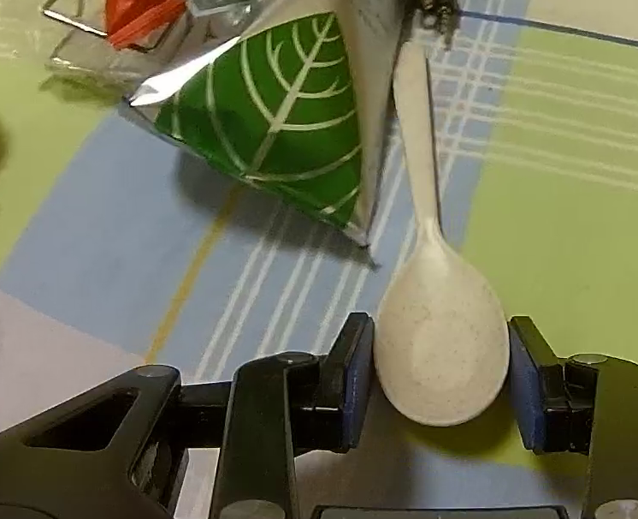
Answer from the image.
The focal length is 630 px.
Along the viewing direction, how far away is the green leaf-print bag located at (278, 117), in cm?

about 18 cm

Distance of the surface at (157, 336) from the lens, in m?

about 0.18 m

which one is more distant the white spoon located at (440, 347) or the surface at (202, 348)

the surface at (202, 348)

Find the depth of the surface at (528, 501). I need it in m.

about 0.14 m

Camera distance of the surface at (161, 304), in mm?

about 189 mm

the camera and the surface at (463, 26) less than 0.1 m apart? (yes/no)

no

